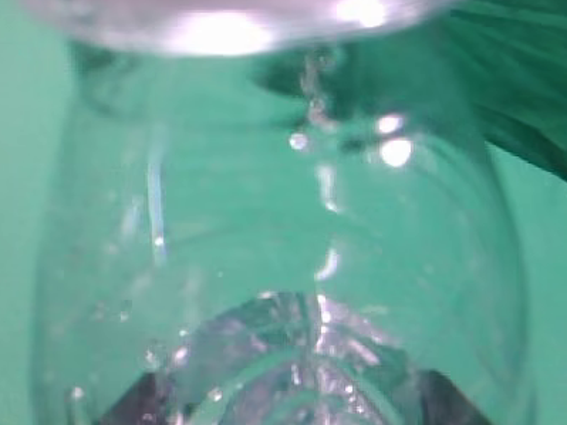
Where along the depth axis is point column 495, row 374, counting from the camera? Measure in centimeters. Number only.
34.8
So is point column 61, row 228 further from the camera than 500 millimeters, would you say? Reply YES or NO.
NO
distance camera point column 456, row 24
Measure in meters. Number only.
0.469
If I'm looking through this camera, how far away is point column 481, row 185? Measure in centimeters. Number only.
43.1
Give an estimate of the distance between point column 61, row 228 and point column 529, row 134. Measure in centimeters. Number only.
31.0
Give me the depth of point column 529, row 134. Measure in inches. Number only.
18.8
